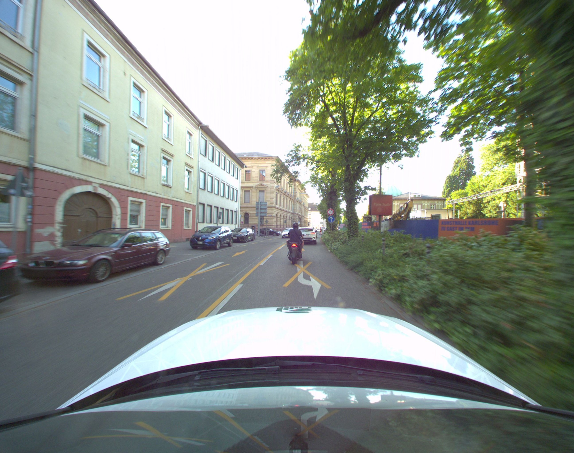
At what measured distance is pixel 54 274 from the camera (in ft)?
17.5

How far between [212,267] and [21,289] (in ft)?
15.5

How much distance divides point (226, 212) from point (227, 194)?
8.15ft

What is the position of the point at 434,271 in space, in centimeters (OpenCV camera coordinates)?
(250, 81, 374)

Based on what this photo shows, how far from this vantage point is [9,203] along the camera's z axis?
8575 mm

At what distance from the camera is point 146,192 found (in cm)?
1381

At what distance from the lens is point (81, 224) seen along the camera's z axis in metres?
9.93

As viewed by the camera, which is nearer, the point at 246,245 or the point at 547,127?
the point at 547,127

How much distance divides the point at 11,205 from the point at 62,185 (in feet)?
5.25

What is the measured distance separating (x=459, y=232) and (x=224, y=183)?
1089 inches

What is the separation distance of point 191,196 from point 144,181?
6.44 metres

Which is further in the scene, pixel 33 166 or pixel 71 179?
pixel 71 179

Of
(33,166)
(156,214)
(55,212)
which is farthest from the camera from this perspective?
(156,214)

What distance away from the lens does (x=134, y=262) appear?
7168mm

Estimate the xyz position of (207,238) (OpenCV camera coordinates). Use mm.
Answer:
(-5471, 865, 14071)

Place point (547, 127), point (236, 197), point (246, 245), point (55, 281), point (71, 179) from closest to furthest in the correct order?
point (547, 127) < point (55, 281) < point (71, 179) < point (246, 245) < point (236, 197)

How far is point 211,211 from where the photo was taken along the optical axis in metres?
24.6

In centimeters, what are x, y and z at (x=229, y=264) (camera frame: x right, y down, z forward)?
(-257, 163, 902)

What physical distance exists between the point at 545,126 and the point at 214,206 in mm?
25751

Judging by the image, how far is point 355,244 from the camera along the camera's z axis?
29.2ft

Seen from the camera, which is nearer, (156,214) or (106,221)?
(106,221)

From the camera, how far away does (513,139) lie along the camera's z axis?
243 cm

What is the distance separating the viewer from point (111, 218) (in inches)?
454
